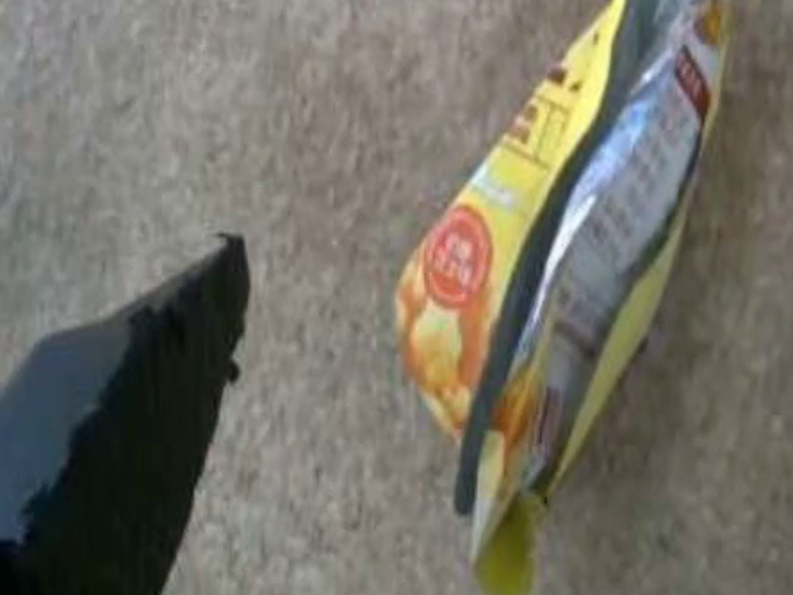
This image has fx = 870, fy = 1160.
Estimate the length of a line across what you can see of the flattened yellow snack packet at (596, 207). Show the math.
Real size ≈ 4.3 cm
Edges: (484, 157), (679, 245)
Apparent size = √((679 − 484)² + (245 − 157)²) = 214 px
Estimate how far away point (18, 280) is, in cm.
26.9
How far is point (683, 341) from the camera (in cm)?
18.2
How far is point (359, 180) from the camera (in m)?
0.22
